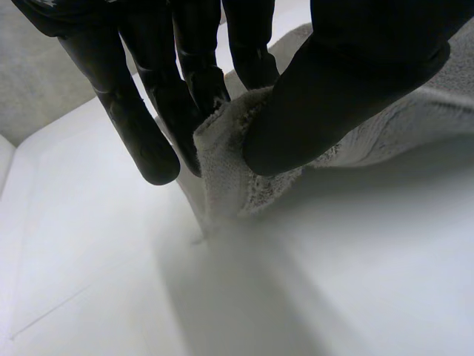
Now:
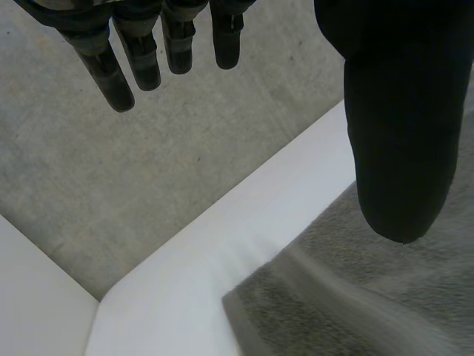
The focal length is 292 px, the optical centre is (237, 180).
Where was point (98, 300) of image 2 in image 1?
[15, 146]
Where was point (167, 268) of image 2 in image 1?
[88, 120]
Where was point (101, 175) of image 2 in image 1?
[14, 13]
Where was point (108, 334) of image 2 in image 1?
[29, 166]
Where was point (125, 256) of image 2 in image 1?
[44, 108]
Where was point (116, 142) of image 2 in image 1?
out of view
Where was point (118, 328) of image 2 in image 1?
[39, 162]
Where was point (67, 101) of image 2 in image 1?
out of view
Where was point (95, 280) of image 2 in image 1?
[10, 127]
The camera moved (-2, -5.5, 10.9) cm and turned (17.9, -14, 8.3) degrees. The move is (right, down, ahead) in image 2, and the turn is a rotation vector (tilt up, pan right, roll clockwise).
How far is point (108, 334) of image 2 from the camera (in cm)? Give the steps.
In image 1: (29, 166)
Lens distortion: small
Corrected for the turn = (29, 166) rotated by (-17.9, 14, -8.3) degrees = (122, 278)
Parallax in y = 278 − 334 = -56 px
Pixels from centre = 278 − 180 = 98 px
Depth = (focal length × move down − pixels from centre × move ahead) ÷ parallax = (292 × (-5.5) − 98 × 10.9) ÷ (-56) = (-1606 − 1068.2) ÷ (-56) = -2674.2 ÷ (-56) = 47.8 cm
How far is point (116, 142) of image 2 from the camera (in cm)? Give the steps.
In image 1: out of view, so can't triangulate
Depth by eye ≈ 58.5 cm
